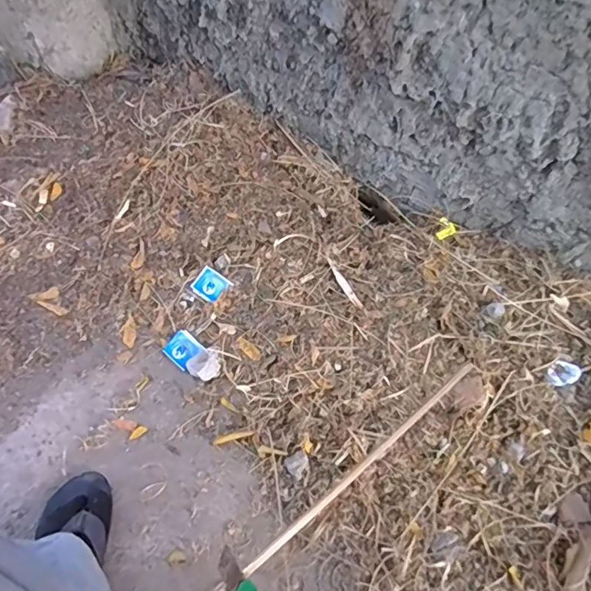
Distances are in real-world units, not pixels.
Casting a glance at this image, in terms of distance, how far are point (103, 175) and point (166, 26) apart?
0.374 meters

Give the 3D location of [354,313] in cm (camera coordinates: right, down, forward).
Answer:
(11.3, 3.5, 92.7)

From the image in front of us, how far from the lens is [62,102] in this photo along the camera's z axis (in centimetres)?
112.1

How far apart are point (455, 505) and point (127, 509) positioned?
0.516m

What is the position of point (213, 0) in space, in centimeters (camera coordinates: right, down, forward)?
(-16.8, -60.6, 100.0)

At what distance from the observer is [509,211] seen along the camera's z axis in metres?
0.965

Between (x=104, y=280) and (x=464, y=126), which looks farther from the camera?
(x=104, y=280)

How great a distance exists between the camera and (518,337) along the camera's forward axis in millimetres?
906

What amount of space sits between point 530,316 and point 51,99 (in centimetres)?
113.8

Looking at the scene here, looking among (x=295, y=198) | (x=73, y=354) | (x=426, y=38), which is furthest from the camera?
(x=295, y=198)

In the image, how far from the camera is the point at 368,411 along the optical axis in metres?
0.853

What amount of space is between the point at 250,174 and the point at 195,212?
0.498ft

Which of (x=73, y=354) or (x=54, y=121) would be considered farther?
(x=54, y=121)

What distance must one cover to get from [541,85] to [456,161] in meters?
0.203

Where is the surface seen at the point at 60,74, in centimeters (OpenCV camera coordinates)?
(-54.4, -51.2, 112.6)

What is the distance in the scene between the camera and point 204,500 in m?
0.778

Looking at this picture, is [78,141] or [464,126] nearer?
[464,126]

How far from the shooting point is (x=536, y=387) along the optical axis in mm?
852

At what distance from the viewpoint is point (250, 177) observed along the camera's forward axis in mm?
1084

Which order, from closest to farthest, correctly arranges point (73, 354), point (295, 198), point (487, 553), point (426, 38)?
point (487, 553) → point (426, 38) → point (73, 354) → point (295, 198)

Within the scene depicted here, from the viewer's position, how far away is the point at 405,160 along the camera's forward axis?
40.01 inches

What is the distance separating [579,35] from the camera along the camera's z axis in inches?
27.65

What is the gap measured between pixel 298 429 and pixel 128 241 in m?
0.520
